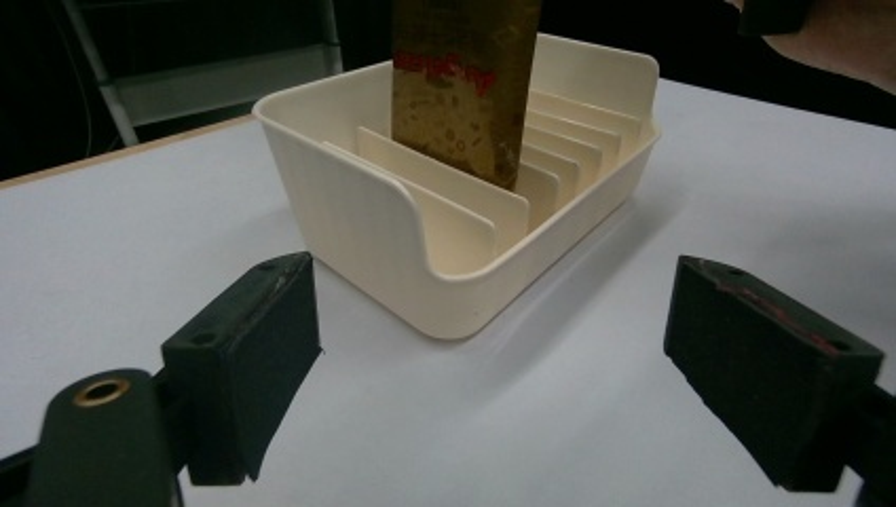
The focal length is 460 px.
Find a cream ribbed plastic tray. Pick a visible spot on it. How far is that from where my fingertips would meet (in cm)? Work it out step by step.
Where the fingertips would meet: at (487, 284), depth ~ 11.4 cm
Cream ribbed plastic tray: at (440, 241), depth ~ 23.7 cm
Forward = object depth - fingertip depth = 23.7 - 11.4 = 12.3 cm
Right of the fingertips ~ -1.4 cm
Down from the fingertips ~ -1.4 cm
Distance = sqrt(forward**2 + right**2 + down**2) = sqrt(12.3**2 + (-1.4)**2 + (-1.4)**2) = 12.5 cm
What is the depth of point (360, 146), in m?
0.292
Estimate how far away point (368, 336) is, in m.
0.236
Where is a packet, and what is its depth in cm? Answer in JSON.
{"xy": [461, 39], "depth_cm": 22.4}
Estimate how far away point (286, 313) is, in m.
0.083
